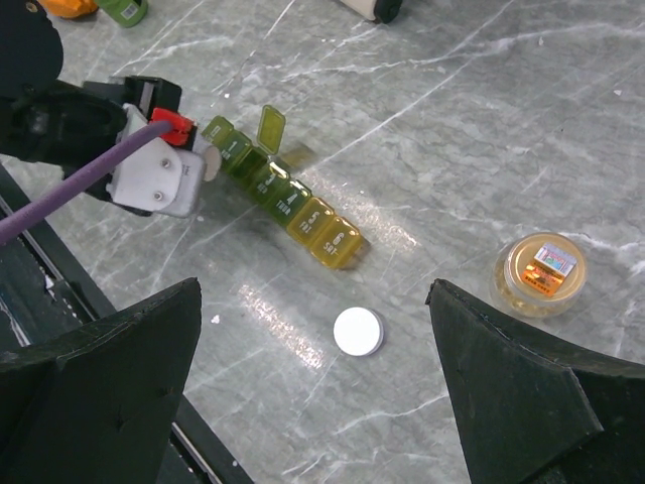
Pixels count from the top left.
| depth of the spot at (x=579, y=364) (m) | 0.070 |
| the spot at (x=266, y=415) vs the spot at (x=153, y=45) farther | spot at (x=153, y=45) |
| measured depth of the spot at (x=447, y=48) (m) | 0.366 |
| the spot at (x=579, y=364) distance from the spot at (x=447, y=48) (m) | 0.363 |
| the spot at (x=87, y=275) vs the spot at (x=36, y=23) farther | spot at (x=87, y=275) |
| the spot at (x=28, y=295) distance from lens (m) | 0.461 |
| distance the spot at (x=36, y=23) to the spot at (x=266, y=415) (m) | 0.307 |
